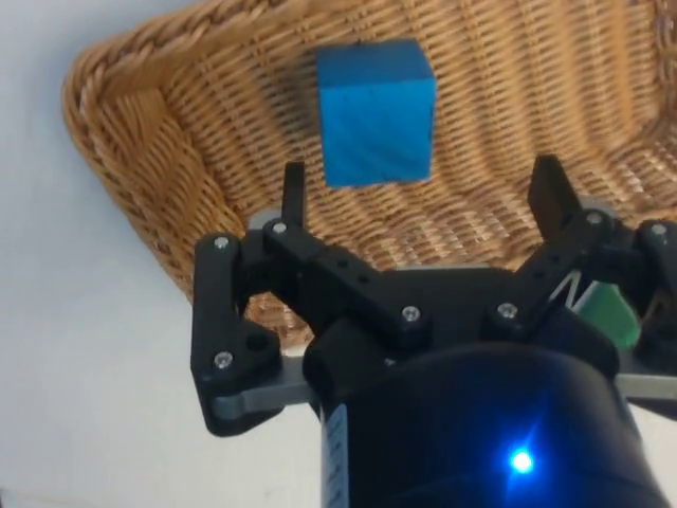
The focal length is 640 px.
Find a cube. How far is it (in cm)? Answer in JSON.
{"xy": [377, 113], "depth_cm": 27.8}
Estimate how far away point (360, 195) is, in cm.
36.8
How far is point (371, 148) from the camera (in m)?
0.287
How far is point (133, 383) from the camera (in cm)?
47.6
